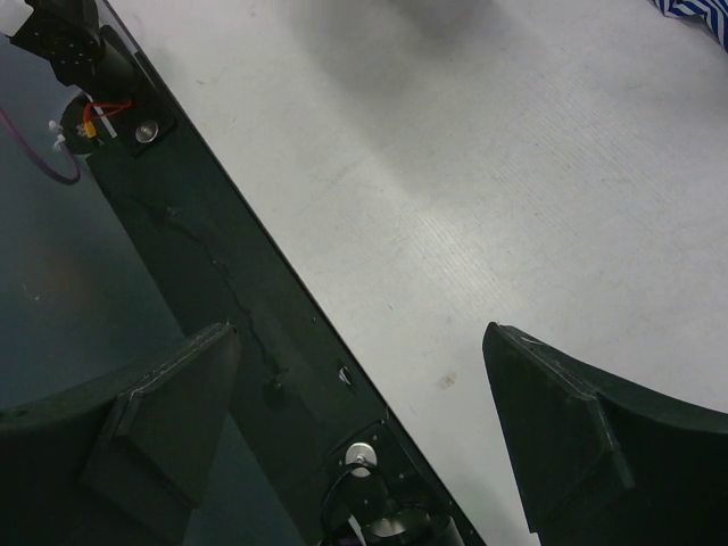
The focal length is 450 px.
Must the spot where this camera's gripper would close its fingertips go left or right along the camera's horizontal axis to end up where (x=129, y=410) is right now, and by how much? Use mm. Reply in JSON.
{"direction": "left", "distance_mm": 43}

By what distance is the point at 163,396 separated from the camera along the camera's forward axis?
0.101 meters

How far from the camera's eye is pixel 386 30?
0.505 m

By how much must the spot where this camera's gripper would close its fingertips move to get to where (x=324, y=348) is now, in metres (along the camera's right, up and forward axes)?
(-0.034, -0.058, 0.294)

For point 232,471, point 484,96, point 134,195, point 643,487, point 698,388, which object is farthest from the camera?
point 134,195

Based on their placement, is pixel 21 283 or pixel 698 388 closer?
pixel 698 388

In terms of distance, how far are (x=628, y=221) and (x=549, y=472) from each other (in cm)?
38.0

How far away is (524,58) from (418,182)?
173mm

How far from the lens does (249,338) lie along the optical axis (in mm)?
461

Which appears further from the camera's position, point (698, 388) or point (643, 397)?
point (698, 388)

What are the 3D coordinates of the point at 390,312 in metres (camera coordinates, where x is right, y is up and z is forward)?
(0.028, -0.040, 0.437)

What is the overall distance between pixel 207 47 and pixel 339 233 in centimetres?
30.9

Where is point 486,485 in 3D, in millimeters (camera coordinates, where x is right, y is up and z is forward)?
(108, -186, 387)

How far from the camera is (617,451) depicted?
0.243ft

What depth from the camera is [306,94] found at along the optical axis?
1.670 ft

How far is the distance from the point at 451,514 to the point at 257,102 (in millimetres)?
474

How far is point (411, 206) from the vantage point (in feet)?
1.493

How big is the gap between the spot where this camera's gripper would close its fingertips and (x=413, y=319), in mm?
287

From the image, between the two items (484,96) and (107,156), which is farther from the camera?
(107,156)

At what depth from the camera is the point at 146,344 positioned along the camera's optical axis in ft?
1.590

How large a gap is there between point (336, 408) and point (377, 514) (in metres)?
0.153

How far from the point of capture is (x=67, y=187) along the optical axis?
55.6cm

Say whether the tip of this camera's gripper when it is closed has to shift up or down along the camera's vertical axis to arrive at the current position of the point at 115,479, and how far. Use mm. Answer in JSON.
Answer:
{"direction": "down", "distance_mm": 20}

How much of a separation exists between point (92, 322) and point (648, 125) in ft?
2.029

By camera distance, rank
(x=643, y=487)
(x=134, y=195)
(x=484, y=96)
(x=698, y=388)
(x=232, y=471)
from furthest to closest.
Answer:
(x=134, y=195) > (x=484, y=96) > (x=232, y=471) > (x=698, y=388) > (x=643, y=487)

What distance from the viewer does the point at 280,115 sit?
0.511m

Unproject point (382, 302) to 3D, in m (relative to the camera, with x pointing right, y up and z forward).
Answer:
(0.021, -0.030, 0.440)
